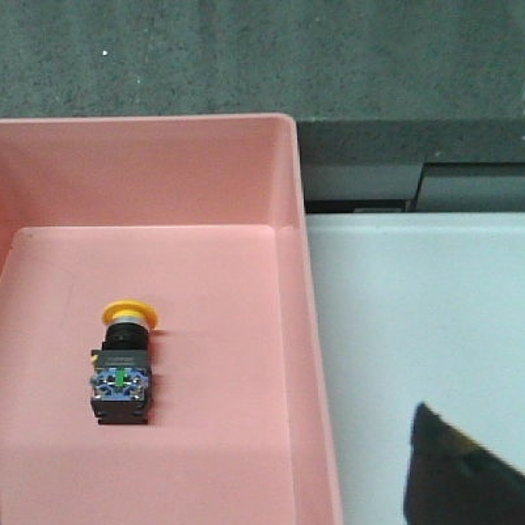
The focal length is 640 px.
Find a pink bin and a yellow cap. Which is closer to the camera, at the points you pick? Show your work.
Pink bin: at (203, 509), depth: about 37.3 cm
Yellow cap: at (122, 308), depth: about 43.6 cm
Comparison: 37.3 < 43.6
Closer to the camera: pink bin
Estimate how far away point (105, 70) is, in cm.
54.3
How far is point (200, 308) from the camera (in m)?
0.477
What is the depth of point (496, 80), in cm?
49.7
